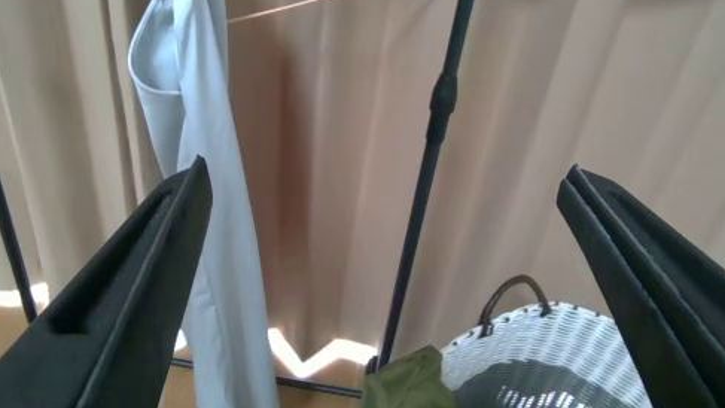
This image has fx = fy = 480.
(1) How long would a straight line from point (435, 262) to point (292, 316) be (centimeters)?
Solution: 39.6 centimeters.
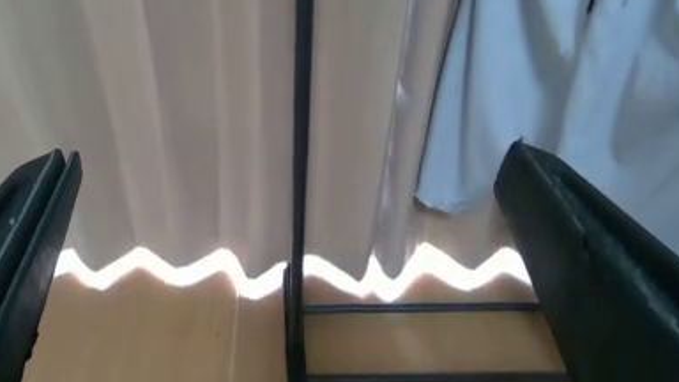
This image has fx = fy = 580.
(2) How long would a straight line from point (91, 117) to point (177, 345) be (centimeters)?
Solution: 49.8 centimeters.
